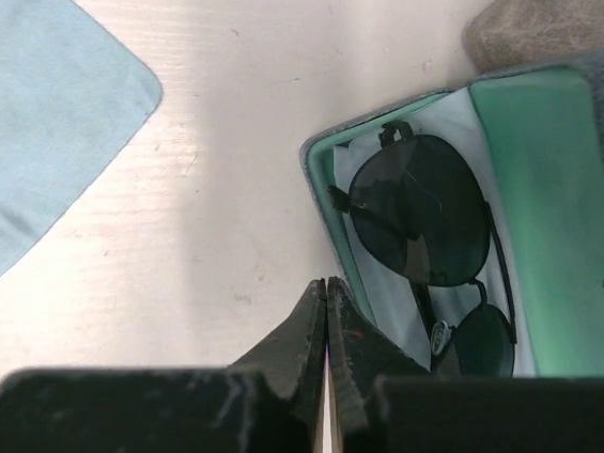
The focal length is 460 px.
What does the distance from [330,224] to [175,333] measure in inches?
3.07

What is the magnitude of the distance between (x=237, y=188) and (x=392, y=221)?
0.206 ft

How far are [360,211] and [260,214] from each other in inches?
1.59

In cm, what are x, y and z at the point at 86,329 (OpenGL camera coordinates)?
(-8.6, -4.1, -18.5)

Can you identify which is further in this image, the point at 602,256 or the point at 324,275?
the point at 324,275

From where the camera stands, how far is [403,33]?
0.588 ft

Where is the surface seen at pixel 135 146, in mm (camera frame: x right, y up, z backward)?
(-63, 30, -174)

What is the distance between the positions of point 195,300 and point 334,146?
0.084 meters

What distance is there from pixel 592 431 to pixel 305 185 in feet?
0.531

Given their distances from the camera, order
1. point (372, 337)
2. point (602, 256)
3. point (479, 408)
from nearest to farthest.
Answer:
point (479, 408) → point (372, 337) → point (602, 256)

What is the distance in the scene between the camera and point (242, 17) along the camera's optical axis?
0.170m

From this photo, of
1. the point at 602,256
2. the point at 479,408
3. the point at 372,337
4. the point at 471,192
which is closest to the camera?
the point at 479,408

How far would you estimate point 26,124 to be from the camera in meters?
0.167

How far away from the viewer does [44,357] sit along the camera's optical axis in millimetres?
185

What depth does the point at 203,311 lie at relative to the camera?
191 millimetres

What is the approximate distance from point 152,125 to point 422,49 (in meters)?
0.109

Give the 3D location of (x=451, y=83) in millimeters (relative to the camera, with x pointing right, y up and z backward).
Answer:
(61, 59, -186)

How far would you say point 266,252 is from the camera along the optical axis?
0.622ft

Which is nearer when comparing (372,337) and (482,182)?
(372,337)

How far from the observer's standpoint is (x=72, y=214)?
0.176m

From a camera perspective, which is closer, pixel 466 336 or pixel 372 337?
pixel 372 337

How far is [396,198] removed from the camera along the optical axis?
181 mm

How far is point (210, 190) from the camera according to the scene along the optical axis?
7.13 inches
